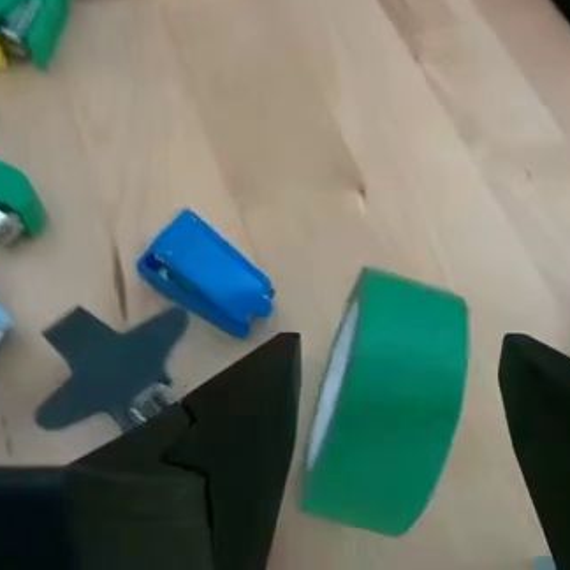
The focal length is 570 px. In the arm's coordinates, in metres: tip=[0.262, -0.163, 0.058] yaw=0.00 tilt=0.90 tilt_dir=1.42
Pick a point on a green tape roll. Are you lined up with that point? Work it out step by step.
Green tape roll: pixel (394, 384)
Going straight down, the gripper lands at: (398, 358)
Offset right in the image: about -0.001 m
Offset up in the image: about -0.004 m
Image right, in the arm's axes = (cos(yaw), sin(yaw)) = (cos(0.00), sin(0.00)) = (1.000, 0.000)
Image up, in the arm's axes = (-sin(yaw), cos(yaw)) = (0.000, 1.000)
Move = offset right * image right + offset up * image up = -0.001 * (1.000, 0.000) + (-0.004) * (0.000, 1.000) = (-0.001, -0.004) m
New position = tip + move = (0.262, -0.163) + (-0.001, -0.004) = (0.261, -0.167) m
Length of the move = sqrt((-0.001)^2 + (-0.004)^2) = 0.004 m
Lined up (within 0.02 m)? 0.004 < 0.02, so yes
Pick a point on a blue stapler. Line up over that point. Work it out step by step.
Blue stapler: pixel (194, 268)
Going straight down, the gripper lands at: (398, 358)
Offset right in the image: about -0.045 m
Offset up in the image: about 0.038 m
Image right, in the arm's axes = (cos(yaw), sin(yaw)) = (cos(0.00), sin(0.00)) = (1.000, 0.000)
Image up, in the arm's axes = (-sin(yaw), cos(yaw)) = (0.000, 1.000)
Move = offset right * image right + offset up * image up = -0.045 * (1.000, 0.000) + 0.038 * (0.000, 1.000) = (-0.045, 0.038) m
New position = tip + move = (0.262, -0.163) + (-0.045, 0.038) = (0.217, -0.125) m
Length of the move = sqrt((-0.045)^2 + 0.038^2) = 0.059 m
Lined up to begin with (within 0.02 m)? 0.059 >= 0.02, so no
